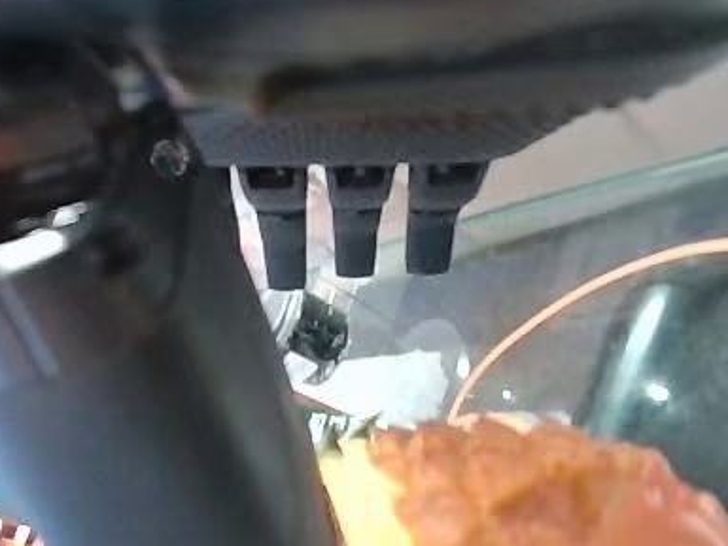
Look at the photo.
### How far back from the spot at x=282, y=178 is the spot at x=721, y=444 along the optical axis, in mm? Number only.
85

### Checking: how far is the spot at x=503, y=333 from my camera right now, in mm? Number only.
330

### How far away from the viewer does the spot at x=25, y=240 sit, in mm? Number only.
49

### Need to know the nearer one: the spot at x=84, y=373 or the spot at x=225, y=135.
spot at x=84, y=373

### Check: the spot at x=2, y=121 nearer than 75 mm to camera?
Yes.

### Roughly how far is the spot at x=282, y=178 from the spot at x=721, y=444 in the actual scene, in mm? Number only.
180

